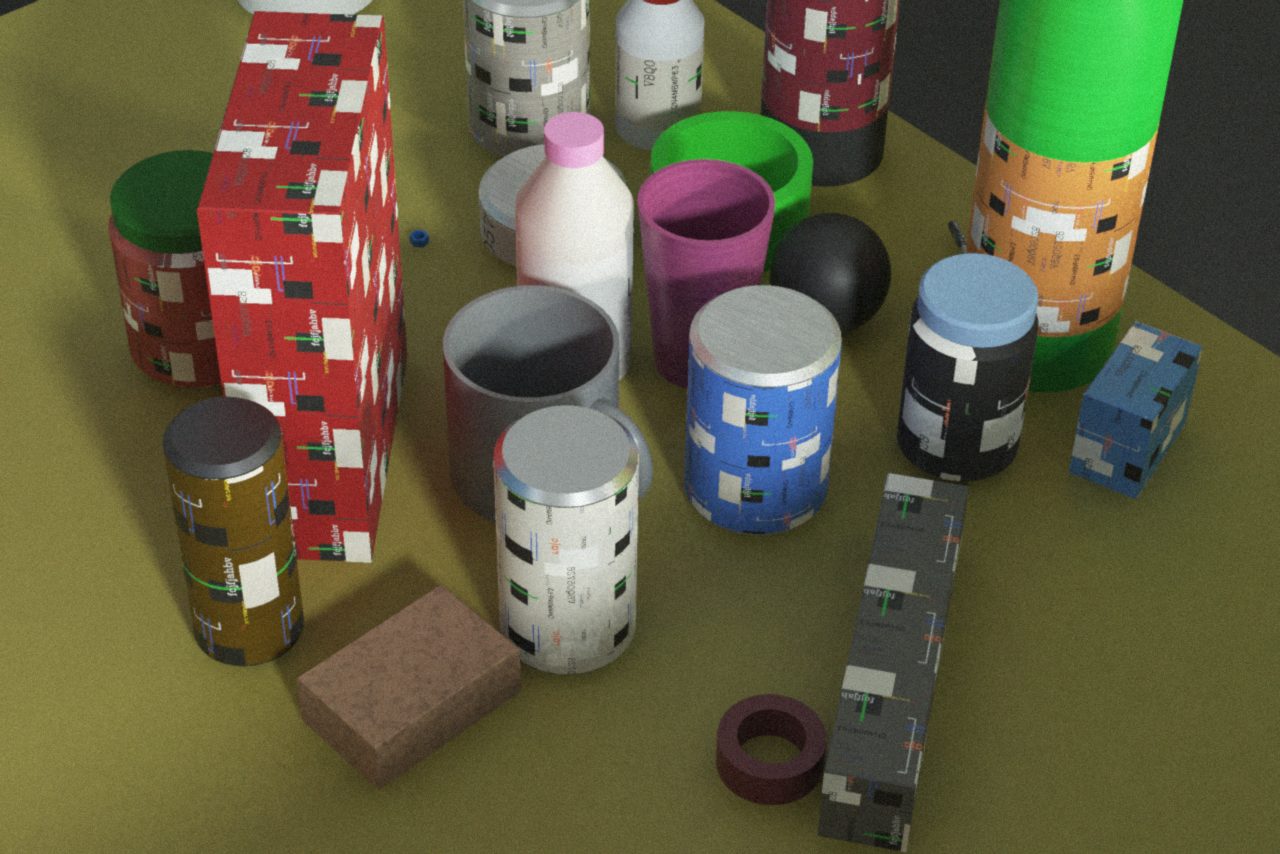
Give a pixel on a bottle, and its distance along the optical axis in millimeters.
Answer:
(578, 223), 1232 millimeters

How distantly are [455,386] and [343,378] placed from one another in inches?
3.15

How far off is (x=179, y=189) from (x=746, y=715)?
1.341 feet

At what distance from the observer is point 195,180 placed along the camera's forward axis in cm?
126.2

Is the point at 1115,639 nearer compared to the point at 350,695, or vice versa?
the point at 350,695

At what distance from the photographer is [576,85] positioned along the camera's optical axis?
1.432m

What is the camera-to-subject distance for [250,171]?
1083mm

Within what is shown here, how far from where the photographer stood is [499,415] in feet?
3.879

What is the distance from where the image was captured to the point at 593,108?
1.498m

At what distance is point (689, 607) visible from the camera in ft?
3.921

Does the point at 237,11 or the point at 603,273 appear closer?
the point at 603,273

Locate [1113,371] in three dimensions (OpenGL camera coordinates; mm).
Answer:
(242, 28, -1242)

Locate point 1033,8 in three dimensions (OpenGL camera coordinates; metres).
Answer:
(0.189, 0.201, -1.165)

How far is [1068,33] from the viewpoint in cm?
115.9

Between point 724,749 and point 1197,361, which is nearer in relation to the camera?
point 724,749

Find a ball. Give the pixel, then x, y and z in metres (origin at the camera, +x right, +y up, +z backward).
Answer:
(834, 266), at (0.104, 0.086, -1.299)

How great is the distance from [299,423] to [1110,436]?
0.411 m

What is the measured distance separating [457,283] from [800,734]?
0.380 m

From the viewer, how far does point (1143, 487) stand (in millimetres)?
1259
